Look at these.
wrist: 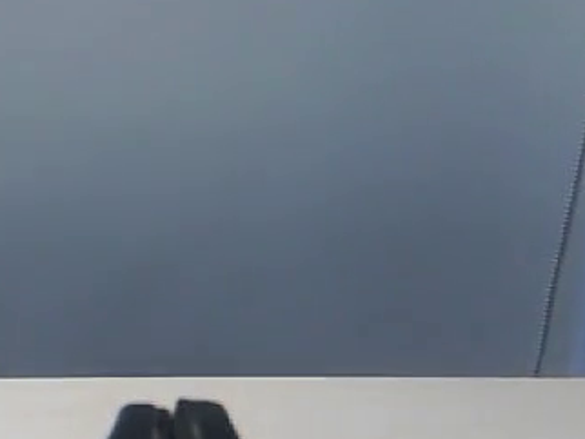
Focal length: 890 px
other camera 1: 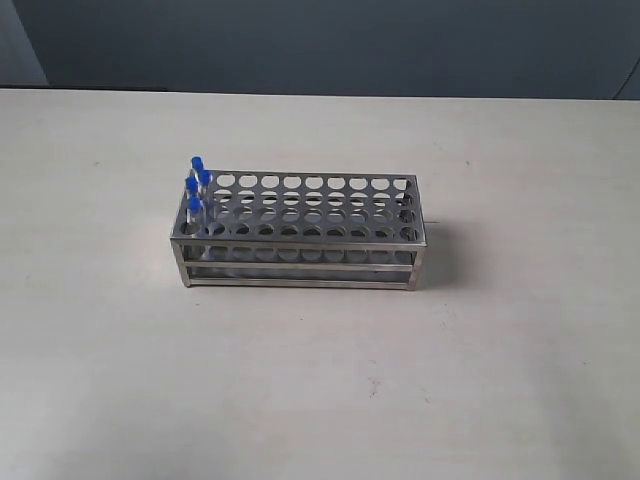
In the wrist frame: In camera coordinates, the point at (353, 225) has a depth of 95.6 cm.
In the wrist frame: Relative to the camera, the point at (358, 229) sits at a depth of 95.8 cm.
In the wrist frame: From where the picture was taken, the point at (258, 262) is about 94.9 cm away.
